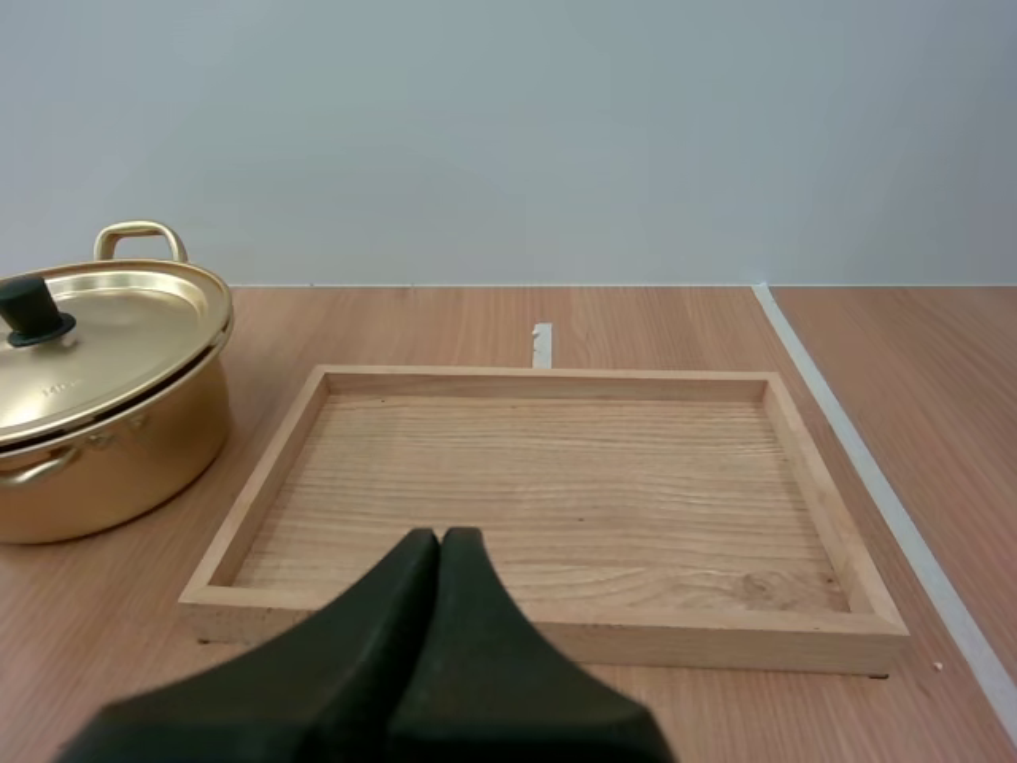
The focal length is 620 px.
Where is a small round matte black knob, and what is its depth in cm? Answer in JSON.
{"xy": [29, 310], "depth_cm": 27.5}
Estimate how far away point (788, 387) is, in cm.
36.6
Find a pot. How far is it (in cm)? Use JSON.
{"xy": [115, 404], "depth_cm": 24.8}
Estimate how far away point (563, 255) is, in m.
0.467
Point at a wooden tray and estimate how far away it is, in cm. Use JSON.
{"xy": [661, 515], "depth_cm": 27.5}
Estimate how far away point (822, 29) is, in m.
0.364
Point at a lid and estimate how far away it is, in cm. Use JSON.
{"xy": [100, 329], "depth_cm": 29.1}
